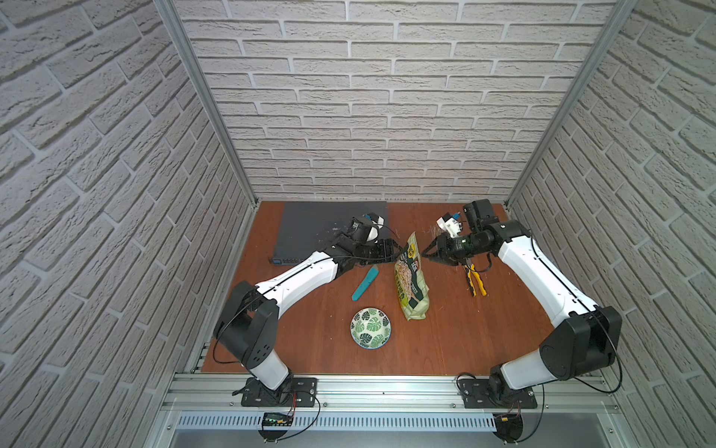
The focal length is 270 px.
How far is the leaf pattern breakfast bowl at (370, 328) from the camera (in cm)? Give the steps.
Edges: (349, 328), (391, 328)
Real size ≈ 12.8 cm
Size in the image = 391 - 349 = 42 px
Depth = focal length × real size / size in the image = 270 × 12.8 / 42 = 82.3 cm
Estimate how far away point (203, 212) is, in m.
0.900
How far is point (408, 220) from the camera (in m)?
1.171
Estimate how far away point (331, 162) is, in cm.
111.4
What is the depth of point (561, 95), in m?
0.896
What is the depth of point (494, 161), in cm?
110.9
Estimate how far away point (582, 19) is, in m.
0.741
